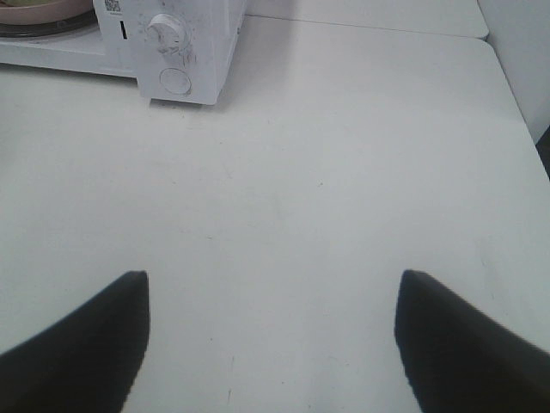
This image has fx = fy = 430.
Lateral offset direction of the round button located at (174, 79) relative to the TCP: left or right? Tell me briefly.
Left!
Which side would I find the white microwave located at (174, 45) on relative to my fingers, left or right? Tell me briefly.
Confirmed: left.
